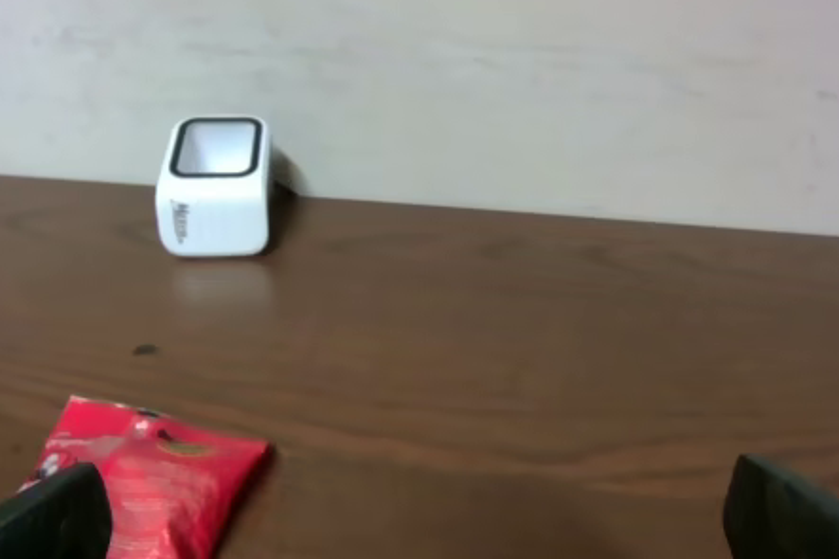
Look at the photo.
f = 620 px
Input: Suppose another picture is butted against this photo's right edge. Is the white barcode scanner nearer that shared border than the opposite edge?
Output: no
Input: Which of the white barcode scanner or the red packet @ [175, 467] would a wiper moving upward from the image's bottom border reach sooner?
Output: the red packet
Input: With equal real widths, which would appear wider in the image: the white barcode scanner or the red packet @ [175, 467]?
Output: the red packet
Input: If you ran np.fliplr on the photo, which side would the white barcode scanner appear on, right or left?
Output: right
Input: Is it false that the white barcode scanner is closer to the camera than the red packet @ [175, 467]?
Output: yes
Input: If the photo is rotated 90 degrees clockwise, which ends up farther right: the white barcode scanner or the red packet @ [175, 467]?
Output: the white barcode scanner
